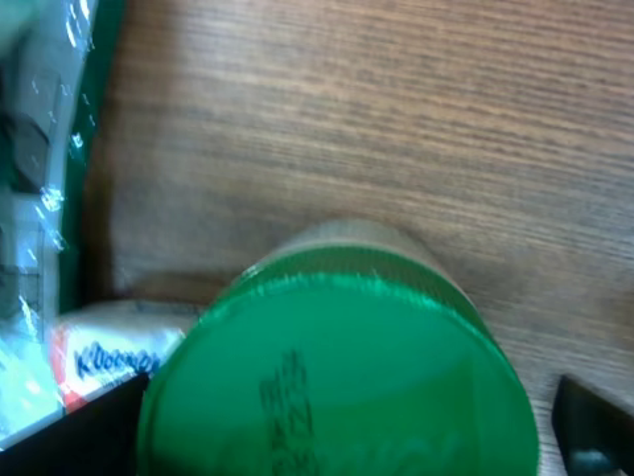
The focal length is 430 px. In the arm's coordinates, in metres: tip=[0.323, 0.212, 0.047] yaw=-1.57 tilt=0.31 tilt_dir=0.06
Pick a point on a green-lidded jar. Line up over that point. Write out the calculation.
Green-lidded jar: at (332, 357)
Going straight down, the gripper lands at: (351, 394)
Error right in the image ≈ -0.002 m
Error up in the image ≈ 0.020 m
Image right, in the arm's axes = (cos(yaw), sin(yaw)) = (cos(-1.57), sin(-1.57)) = (0.001, -1.000)
Image up, in the arm's axes = (-sin(yaw), cos(yaw)) = (1.000, 0.001)
Move = error right × image right + error up × image up = -0.002 × (0.001, -1.000) + 0.020 × (1.000, 0.001) = (0.020, 0.002) m
Target = tip + move = (0.323, 0.212) + (0.020, 0.002) = (0.343, 0.214) m
Distance to move = √(0.020² + 0.002²) = 0.02010 m
Lined up before the move (within 0.02 m)? 0.02010 ≥ 0.02, so no
